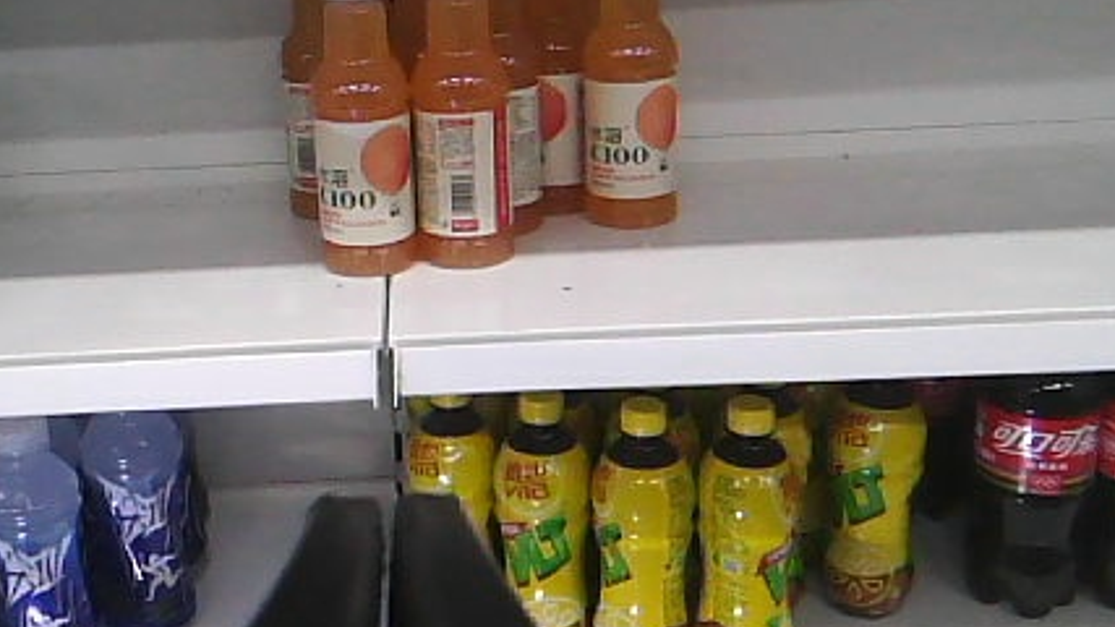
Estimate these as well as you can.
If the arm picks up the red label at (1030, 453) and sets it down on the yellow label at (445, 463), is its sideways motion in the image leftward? Yes
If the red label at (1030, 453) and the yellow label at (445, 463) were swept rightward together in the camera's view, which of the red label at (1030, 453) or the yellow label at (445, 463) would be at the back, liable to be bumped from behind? The yellow label
